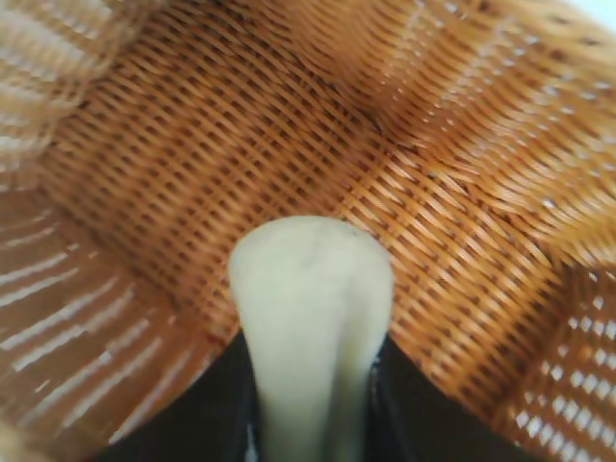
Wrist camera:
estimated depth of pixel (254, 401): 0.086 m
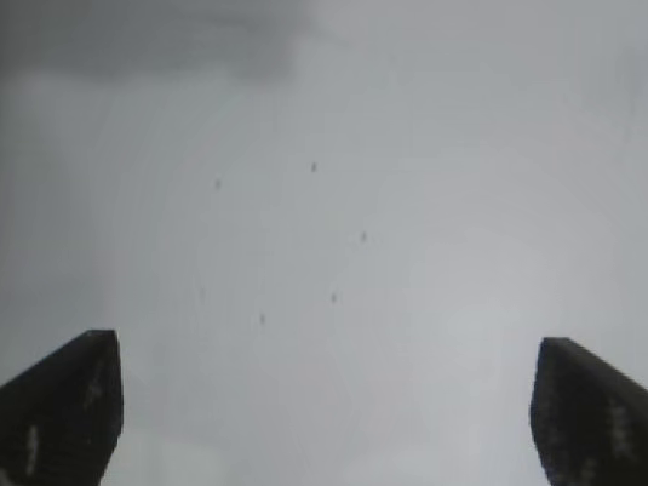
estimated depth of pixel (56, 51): 0.285 m
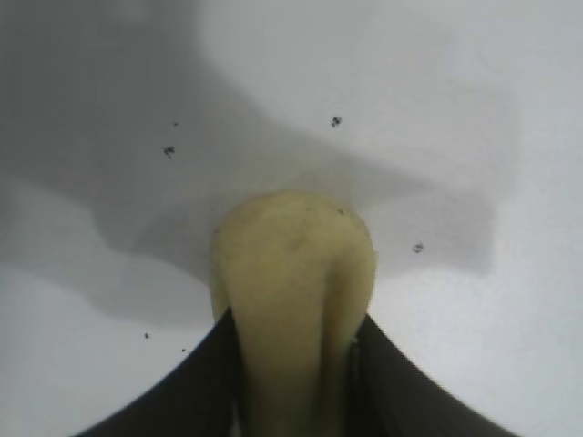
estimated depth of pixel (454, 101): 0.129 m
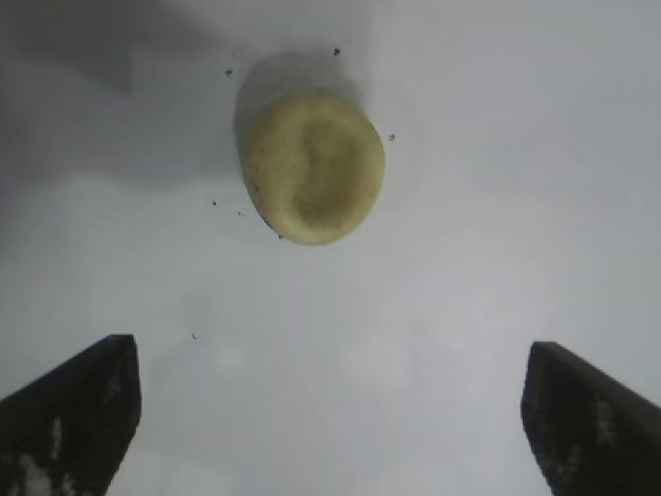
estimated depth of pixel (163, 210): 0.244 m
